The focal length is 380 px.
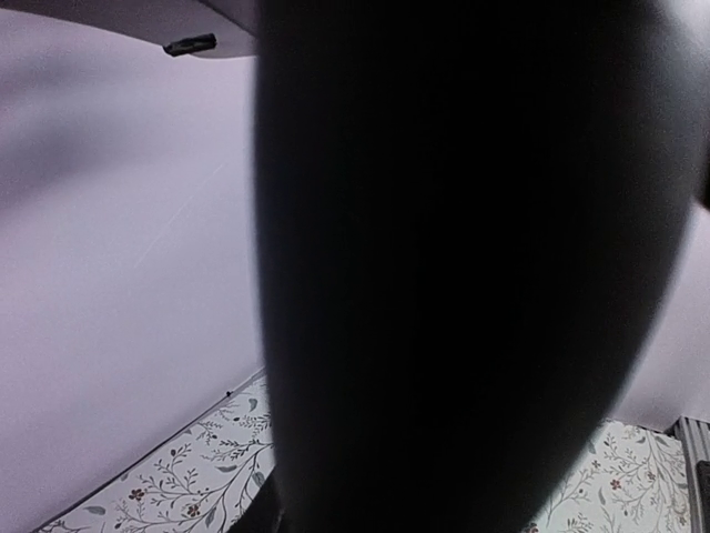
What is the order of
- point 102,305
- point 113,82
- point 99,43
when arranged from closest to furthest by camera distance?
point 99,43
point 113,82
point 102,305

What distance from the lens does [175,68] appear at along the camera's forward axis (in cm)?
32.3

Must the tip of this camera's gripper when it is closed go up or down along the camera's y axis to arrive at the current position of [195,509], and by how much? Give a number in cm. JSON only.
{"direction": "down", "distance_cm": 23.1}

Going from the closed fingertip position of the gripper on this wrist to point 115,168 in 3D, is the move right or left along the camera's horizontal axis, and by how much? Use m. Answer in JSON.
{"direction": "left", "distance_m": 0.224}

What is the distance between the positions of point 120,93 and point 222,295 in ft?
0.945

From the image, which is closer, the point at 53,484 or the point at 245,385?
the point at 53,484

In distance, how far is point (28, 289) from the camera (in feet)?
0.822

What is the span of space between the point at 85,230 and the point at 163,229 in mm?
93

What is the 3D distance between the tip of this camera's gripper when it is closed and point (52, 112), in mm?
337

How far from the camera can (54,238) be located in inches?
10.47

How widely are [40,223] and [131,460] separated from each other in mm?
322

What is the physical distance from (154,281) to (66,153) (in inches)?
6.84

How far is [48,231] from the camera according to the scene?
259mm

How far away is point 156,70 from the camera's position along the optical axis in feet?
1.007

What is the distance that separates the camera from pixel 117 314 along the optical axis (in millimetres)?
346

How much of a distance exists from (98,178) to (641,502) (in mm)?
760

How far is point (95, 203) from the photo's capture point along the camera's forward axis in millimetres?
296

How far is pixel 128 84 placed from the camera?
0.286 metres

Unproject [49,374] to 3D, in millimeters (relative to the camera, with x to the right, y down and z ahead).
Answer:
(-299, 112, 280)

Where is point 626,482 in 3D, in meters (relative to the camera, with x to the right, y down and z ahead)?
(0.394, 0.317, 0.378)

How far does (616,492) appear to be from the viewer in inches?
14.44

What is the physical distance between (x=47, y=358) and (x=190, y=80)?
318 mm

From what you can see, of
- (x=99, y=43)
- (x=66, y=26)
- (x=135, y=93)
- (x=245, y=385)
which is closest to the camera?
(x=66, y=26)

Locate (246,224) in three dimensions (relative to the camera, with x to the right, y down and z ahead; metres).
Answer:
(-0.140, -0.049, 0.490)

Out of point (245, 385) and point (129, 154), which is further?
point (245, 385)

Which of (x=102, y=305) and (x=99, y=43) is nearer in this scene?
(x=99, y=43)

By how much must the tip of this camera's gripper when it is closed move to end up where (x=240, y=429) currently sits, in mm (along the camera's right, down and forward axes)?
(-153, 177, 375)
